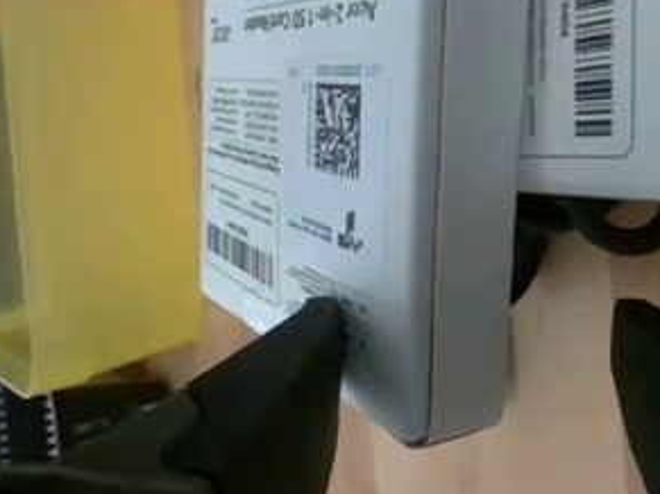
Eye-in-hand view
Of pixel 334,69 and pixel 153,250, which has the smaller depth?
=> pixel 334,69
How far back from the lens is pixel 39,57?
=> ~27.2 centimeters
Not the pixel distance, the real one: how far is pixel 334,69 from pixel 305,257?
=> ~3.0 centimeters
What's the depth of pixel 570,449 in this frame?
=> ~16.1 centimeters
